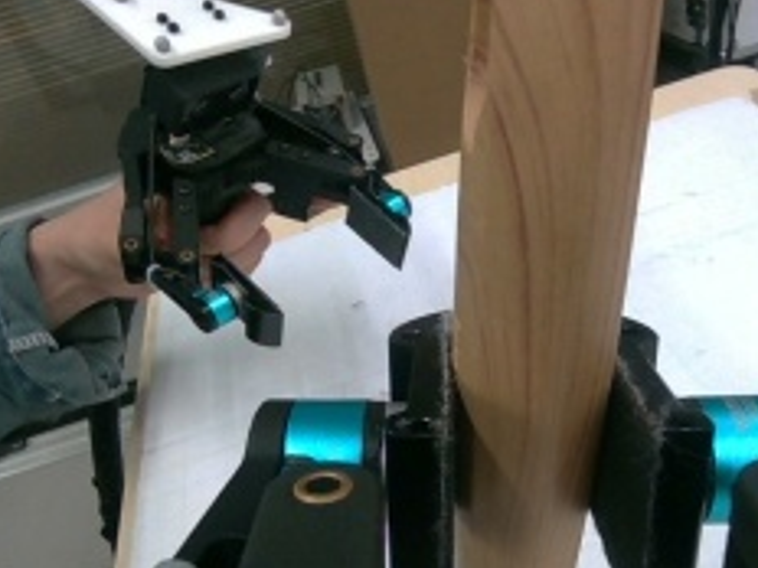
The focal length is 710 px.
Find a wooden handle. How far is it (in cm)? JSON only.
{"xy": [566, 8], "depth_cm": 6.6}
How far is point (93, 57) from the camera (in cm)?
232.6
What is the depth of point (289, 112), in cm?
35.4
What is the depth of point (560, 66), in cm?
6.9
